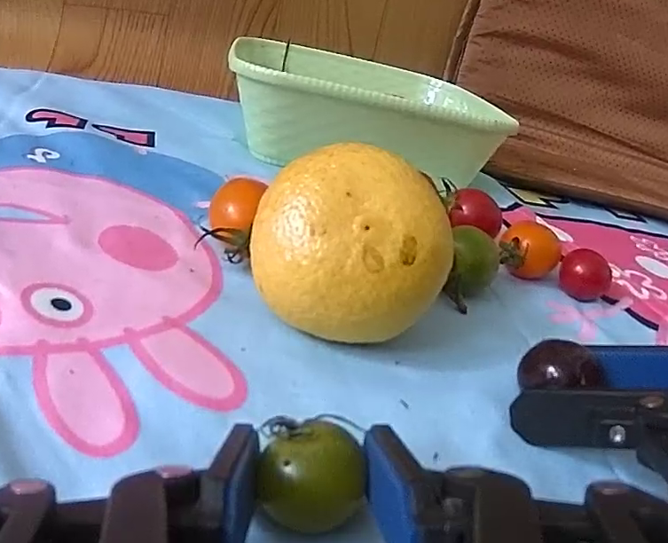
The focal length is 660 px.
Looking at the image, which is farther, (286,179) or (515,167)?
(515,167)

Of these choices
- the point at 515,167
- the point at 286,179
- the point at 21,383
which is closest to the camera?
the point at 21,383

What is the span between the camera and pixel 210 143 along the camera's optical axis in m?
0.388

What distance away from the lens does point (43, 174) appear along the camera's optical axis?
0.944 ft

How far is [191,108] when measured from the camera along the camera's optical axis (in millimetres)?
447

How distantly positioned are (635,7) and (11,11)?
1.869ft

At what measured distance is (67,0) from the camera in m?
0.486

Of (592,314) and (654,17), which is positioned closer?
(592,314)

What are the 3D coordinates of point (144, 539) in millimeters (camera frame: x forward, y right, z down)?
(80, -25, 35)

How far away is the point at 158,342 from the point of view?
202 millimetres

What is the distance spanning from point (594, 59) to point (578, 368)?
476 millimetres

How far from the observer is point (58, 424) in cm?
16.1

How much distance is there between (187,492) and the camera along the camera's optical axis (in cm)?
10.7

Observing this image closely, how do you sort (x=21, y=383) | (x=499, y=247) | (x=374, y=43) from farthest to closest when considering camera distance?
1. (x=374, y=43)
2. (x=499, y=247)
3. (x=21, y=383)

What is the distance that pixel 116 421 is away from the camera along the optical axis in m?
0.168

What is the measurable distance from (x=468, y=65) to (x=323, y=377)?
439mm

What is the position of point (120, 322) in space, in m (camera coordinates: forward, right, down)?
(0.206, -0.069, 0.016)

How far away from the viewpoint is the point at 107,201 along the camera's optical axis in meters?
0.280

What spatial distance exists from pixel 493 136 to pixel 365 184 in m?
0.187

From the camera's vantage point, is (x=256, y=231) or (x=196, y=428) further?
(x=256, y=231)

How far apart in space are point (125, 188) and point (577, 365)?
0.693 ft

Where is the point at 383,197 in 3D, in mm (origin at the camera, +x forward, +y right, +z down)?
(210, 16, -24)

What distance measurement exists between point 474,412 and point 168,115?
302mm
